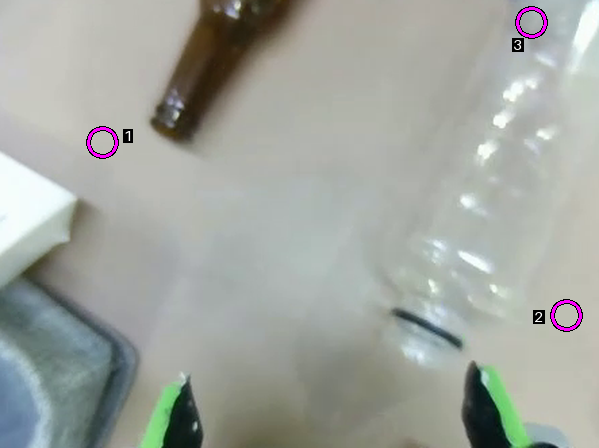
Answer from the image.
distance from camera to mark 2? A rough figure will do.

About 11 in.

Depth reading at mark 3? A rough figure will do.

About 12 in.

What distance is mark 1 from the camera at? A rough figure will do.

About 11 in.

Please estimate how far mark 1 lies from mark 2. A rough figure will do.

About 12 in.

